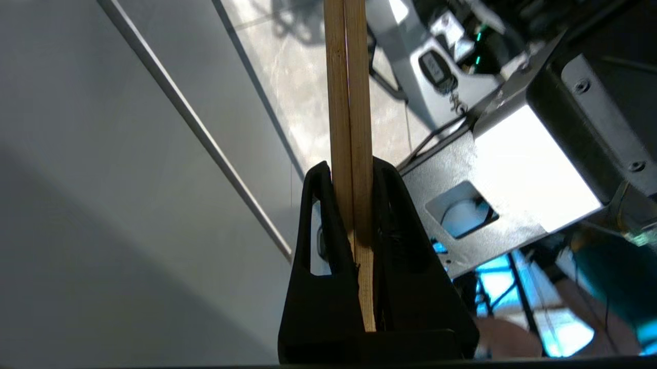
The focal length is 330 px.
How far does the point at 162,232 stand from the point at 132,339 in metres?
0.109

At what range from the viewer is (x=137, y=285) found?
0.307 m

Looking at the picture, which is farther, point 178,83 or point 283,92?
point 283,92

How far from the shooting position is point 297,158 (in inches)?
42.95

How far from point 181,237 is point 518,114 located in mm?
364

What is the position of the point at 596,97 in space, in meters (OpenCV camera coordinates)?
(0.221, -0.075, 0.267)

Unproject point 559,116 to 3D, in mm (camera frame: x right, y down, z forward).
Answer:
(200, -62, 280)

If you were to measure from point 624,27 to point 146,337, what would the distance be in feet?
1.527

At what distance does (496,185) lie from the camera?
0.318m

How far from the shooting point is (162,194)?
0.373m

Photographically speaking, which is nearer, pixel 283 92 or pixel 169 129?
pixel 169 129

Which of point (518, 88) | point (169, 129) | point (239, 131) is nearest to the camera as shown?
point (518, 88)

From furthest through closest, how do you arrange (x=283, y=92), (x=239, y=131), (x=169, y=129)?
(x=283, y=92) > (x=239, y=131) > (x=169, y=129)

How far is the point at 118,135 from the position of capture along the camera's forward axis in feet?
1.074

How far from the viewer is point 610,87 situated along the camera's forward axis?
0.859ft

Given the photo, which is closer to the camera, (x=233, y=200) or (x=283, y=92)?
(x=233, y=200)

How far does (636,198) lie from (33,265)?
1.626 feet

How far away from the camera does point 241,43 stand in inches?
32.43

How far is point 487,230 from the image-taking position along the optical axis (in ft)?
1.142

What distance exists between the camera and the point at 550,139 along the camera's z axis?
28.2 cm

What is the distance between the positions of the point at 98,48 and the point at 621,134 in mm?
484

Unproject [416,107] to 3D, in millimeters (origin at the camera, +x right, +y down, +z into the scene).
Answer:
(201, -178, 728)

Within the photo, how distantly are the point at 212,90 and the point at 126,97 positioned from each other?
0.225 metres
